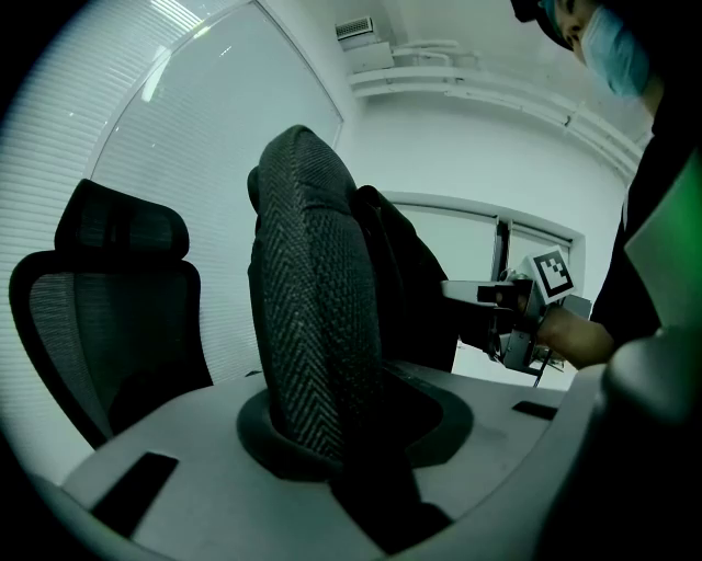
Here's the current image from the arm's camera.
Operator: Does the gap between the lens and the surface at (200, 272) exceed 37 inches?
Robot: No.
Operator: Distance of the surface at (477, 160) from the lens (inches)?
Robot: 43.1 inches.
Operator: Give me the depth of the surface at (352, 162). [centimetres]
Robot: 149.7 centimetres.
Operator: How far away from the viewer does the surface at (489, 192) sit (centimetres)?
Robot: 107.3 centimetres.
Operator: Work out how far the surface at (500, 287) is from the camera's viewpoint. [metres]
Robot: 0.168 metres.
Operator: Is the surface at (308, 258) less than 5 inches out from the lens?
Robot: Yes.
